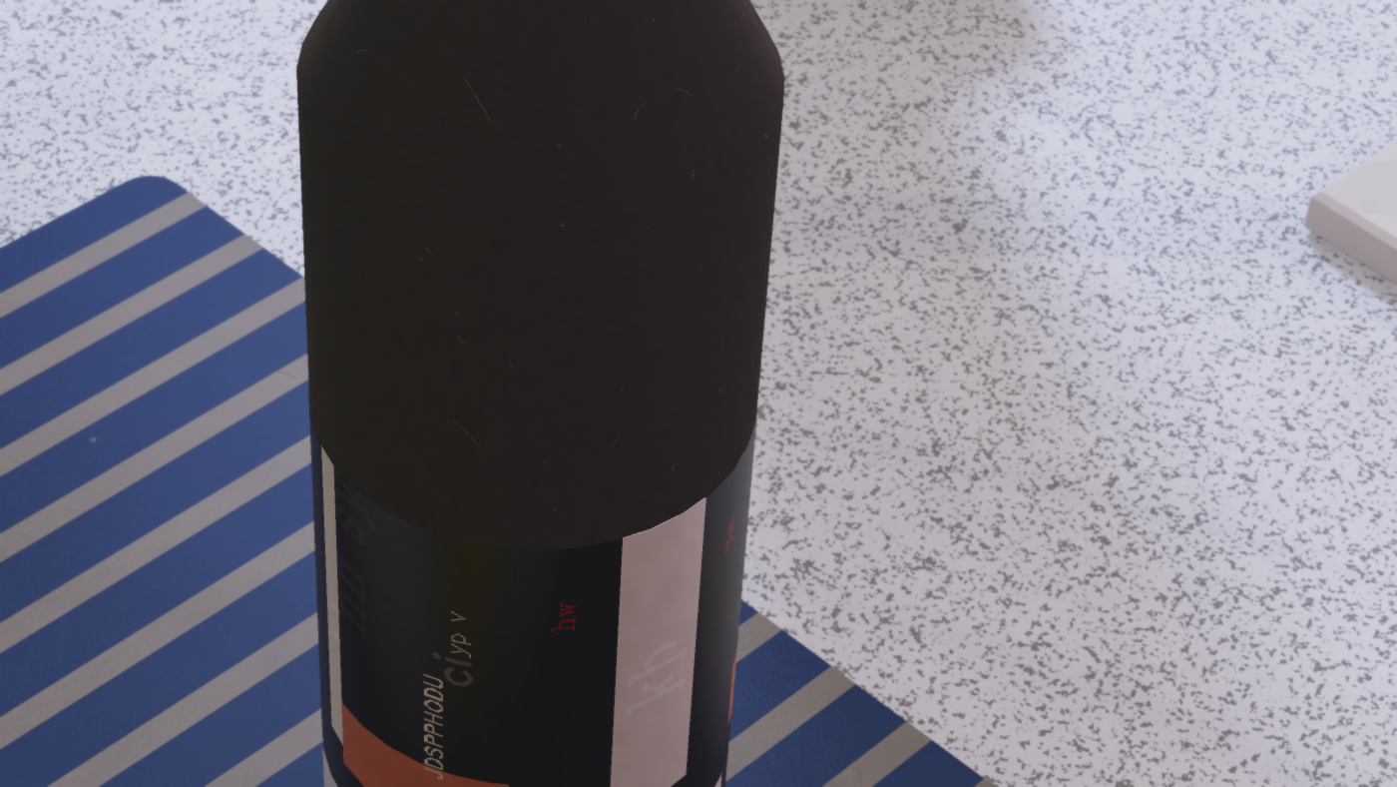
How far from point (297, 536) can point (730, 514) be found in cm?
21.8

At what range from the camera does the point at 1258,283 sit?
3.017 feet

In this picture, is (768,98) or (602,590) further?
(602,590)

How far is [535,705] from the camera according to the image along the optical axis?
638 mm

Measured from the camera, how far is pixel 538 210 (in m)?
0.556

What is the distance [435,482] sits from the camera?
0.602 m

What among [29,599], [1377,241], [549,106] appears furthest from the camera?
[1377,241]

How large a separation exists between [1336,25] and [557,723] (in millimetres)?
470

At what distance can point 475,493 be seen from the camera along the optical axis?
60.1cm

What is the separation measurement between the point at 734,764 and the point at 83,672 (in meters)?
0.159

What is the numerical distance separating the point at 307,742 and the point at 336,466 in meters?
0.170

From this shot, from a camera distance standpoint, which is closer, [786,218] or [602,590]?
[602,590]

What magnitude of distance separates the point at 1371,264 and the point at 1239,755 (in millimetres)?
192

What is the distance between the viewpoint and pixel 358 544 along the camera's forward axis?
2.060 ft

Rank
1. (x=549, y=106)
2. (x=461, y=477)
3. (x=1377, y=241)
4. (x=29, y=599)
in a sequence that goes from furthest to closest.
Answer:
(x=1377, y=241)
(x=29, y=599)
(x=461, y=477)
(x=549, y=106)

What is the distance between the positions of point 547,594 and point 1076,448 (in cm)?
28.0

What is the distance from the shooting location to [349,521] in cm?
62.7

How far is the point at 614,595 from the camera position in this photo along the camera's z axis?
2.040 ft

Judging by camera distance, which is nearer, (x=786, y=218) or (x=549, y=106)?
(x=549, y=106)

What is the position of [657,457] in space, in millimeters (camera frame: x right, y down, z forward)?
(-8, 12, 602)

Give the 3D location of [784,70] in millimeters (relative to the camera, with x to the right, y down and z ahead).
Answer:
(26, -97, 982)

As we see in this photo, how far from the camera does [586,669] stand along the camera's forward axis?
63.4 cm

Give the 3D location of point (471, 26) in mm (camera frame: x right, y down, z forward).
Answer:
(-38, -62, 550)
